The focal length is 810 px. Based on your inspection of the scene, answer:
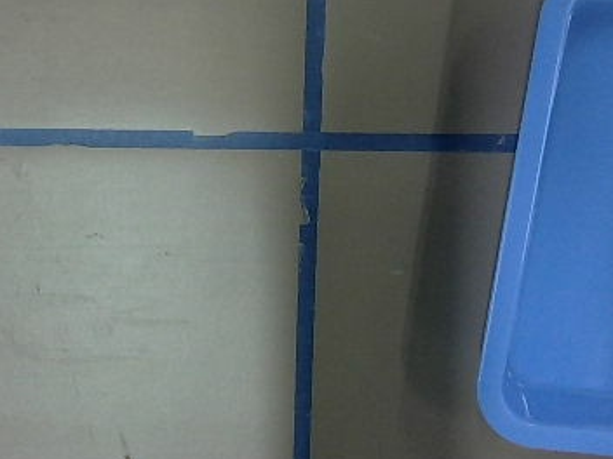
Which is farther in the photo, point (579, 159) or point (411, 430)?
point (411, 430)

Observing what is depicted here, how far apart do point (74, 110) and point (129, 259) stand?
88 mm

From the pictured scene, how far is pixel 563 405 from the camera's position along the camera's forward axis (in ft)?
1.541

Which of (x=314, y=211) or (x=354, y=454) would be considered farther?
(x=354, y=454)

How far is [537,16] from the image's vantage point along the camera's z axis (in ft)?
1.407

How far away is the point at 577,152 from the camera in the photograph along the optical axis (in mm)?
446

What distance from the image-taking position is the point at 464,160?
44.6cm

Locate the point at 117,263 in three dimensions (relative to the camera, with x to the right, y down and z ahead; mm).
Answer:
(-106, 19, 448)

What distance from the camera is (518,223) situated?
16.63 inches

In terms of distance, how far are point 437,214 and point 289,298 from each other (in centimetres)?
9.4

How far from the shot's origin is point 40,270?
0.446 m

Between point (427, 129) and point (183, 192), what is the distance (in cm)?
13.7

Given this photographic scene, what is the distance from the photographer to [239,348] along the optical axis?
0.465 metres

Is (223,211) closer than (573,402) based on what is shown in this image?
Yes

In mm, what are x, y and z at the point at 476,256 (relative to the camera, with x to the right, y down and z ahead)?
(94, 15, 459)

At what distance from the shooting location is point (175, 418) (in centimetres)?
47.3

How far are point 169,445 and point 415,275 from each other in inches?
6.92

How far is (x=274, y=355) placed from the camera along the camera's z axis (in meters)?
0.467

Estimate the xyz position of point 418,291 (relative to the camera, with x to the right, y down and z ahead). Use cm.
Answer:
(6.3, 3.5, 46.3)

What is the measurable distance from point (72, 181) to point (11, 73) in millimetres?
66
